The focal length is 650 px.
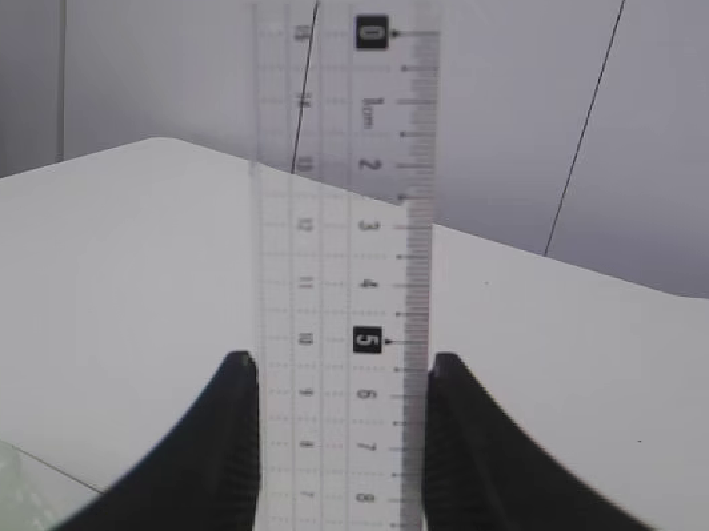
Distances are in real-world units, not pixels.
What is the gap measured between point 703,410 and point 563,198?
0.366 m

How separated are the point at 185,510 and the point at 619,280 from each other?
31.37 inches

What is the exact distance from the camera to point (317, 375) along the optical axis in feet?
0.365

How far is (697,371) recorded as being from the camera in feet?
2.052

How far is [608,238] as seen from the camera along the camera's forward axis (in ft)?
2.830

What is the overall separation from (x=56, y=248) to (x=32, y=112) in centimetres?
65.1

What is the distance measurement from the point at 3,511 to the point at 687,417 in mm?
503

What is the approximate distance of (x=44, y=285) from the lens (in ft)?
1.950

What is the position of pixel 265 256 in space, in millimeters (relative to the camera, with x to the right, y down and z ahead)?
(-14, -2, 105)

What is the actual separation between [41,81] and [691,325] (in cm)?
108.3

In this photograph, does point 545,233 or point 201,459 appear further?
point 545,233

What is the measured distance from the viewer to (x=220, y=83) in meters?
0.990

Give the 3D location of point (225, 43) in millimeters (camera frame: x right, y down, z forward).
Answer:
(-192, -332, 961)

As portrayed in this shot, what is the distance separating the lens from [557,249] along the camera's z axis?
0.895m

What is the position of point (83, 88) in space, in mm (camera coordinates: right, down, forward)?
(-465, -304, 1108)

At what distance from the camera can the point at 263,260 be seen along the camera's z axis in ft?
0.347

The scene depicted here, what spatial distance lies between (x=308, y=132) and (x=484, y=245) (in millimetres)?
755

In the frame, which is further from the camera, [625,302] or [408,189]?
[625,302]

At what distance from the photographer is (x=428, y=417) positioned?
107 millimetres

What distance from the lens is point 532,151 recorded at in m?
0.857

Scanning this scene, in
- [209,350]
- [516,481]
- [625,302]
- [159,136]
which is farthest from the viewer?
[159,136]

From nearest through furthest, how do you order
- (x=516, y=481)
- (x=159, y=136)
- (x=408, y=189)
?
(x=516, y=481), (x=408, y=189), (x=159, y=136)

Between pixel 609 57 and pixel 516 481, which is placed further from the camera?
pixel 609 57
